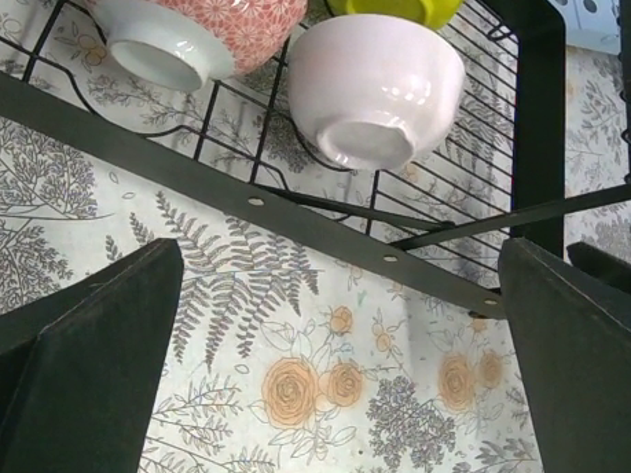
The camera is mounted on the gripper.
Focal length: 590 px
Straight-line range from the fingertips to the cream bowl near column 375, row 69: 18.3 cm.
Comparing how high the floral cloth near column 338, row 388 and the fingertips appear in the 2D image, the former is lower.
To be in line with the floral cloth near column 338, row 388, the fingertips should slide 0.6 cm left.
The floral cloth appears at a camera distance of 37.3 cm.
